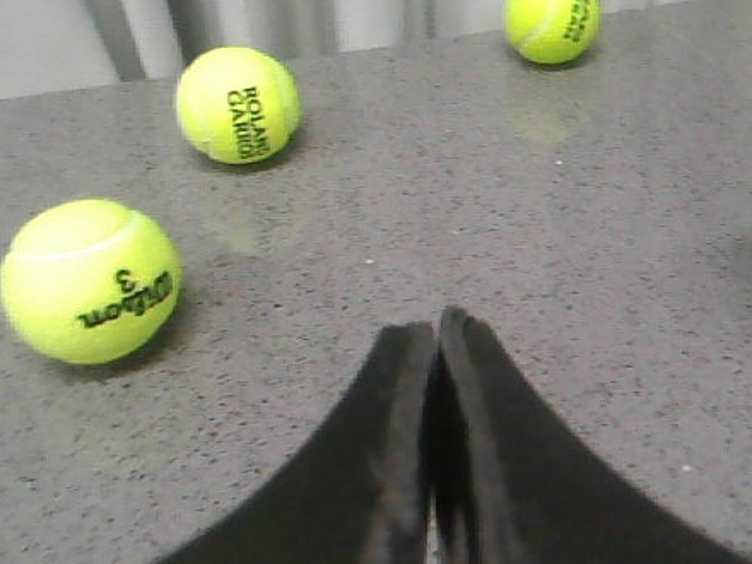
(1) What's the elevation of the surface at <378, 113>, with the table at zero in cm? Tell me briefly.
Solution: Its height is 0.0 centimetres.
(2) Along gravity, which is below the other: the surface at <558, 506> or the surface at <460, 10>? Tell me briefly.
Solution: It's the surface at <460, 10>.
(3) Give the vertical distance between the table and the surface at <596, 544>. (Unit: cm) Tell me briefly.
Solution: Its height is 19.3 centimetres.
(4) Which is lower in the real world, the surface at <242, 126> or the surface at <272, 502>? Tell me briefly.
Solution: The surface at <242, 126> is lower.
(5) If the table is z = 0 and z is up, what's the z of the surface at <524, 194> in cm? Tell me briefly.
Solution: It's 0.0 centimetres up.
